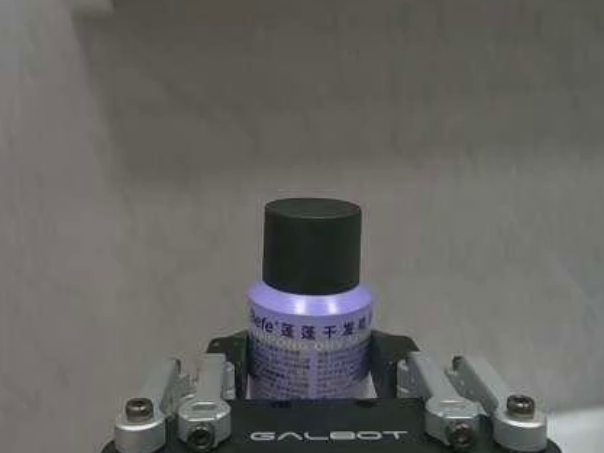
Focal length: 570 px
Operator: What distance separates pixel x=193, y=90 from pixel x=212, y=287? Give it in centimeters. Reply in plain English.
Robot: Somewhere around 15.3 centimetres.
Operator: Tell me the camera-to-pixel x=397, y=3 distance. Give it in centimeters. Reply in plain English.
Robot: Roughly 42.9 centimetres from the viewpoint.
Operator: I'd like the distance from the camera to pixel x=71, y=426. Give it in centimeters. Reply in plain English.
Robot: I'd say 44.8 centimetres.
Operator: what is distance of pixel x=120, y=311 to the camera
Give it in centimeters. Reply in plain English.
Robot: 43.8 centimetres or so.
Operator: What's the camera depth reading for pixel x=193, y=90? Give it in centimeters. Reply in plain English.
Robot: Around 41.6 centimetres.
